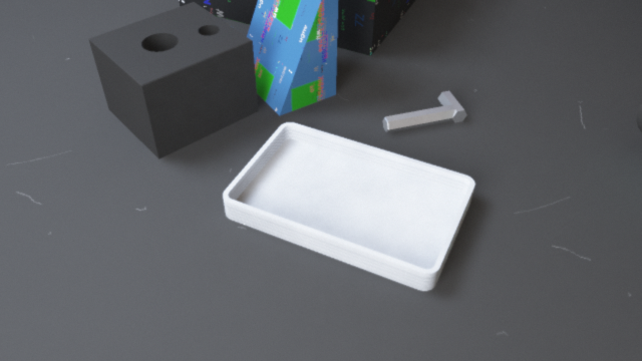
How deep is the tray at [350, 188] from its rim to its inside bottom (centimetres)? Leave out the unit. 1.0
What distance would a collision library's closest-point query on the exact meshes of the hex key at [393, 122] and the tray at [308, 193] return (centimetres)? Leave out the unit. 2.8
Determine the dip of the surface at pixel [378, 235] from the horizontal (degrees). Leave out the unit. 0
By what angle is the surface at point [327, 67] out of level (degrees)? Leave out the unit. 90
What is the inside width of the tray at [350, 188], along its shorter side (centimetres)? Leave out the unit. 6.6
